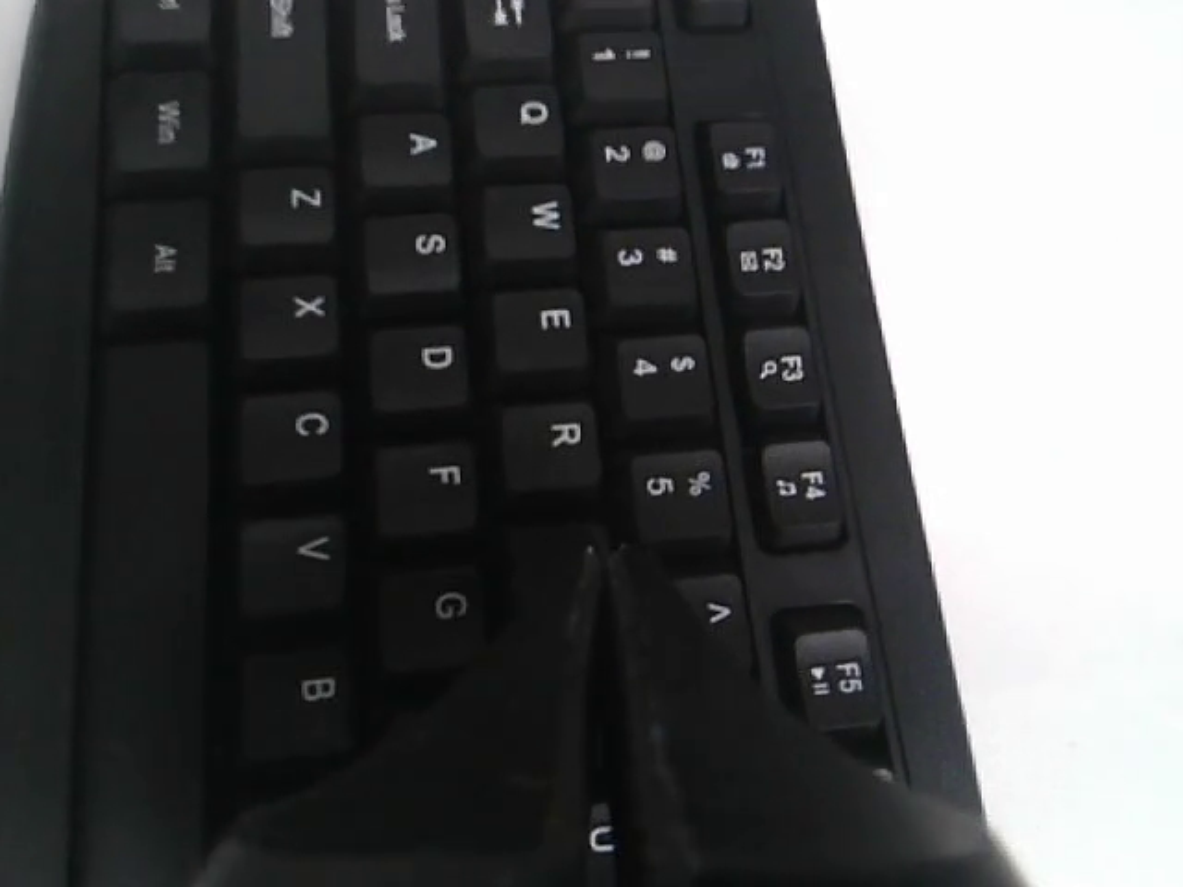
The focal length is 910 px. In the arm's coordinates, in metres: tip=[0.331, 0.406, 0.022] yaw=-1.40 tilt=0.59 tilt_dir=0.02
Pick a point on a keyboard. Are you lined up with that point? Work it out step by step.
Keyboard: pixel (400, 300)
Spot straight below the gripper: (591, 658)
Gap right in the image ≈ -0.030 m
Gap up in the image ≈ 0.054 m
Image right, in the arm's axes = (cos(yaw), sin(yaw)) = (cos(-1.40), sin(-1.40)) = (0.170, -0.985)
Image up, in the arm's axes = (-sin(yaw), cos(yaw)) = (0.985, 0.170)
Move = gap right * image right + gap up * image up = -0.030 * (0.170, -0.985) + 0.054 * (0.985, 0.170) = (0.048, 0.039) m
Target = tip + move = (0.331, 0.406) + (0.048, 0.039) = (0.379, 0.445) m
Length of the move = sqrt(0.048^2 + 0.039^2) = 0.062 m
Lined up (within 0.02 m)? 0.062 >= 0.02, so no
